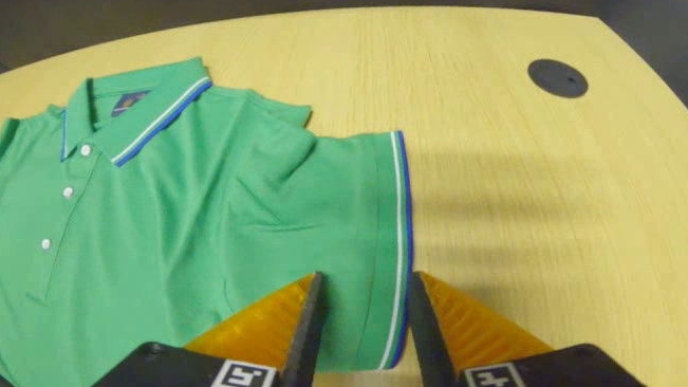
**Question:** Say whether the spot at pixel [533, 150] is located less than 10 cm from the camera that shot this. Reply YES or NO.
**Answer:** NO

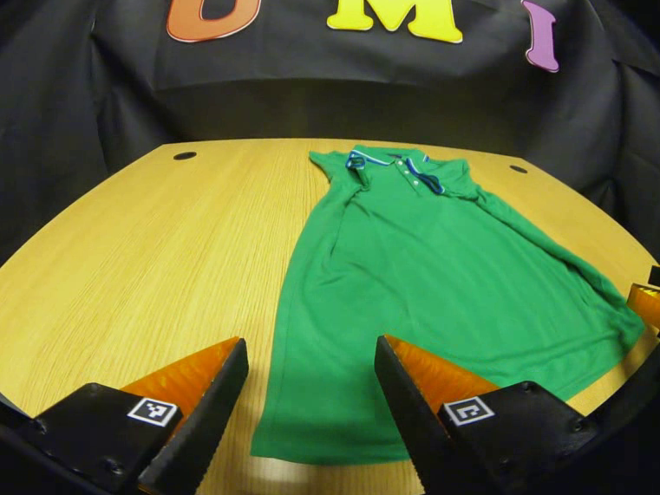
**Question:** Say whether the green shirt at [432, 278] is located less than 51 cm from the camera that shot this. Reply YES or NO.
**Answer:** YES

